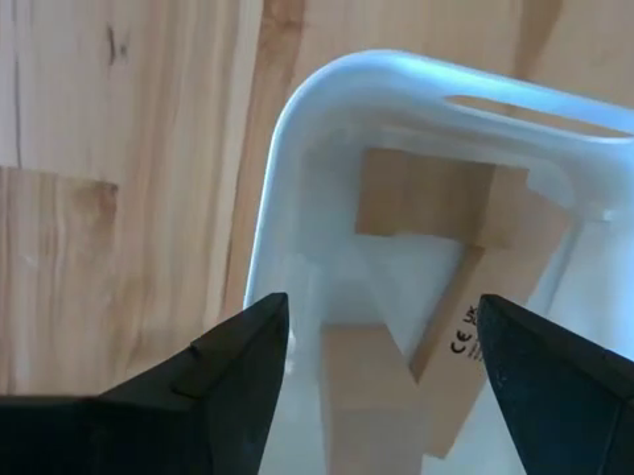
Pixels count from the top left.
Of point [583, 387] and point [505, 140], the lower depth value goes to point [583, 387].
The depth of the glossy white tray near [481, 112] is 16.6 cm.
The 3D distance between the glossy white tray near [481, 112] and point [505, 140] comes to 1.7 cm.
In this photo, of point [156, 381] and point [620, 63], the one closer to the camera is point [156, 381].
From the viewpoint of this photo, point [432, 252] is 18.4 cm away.
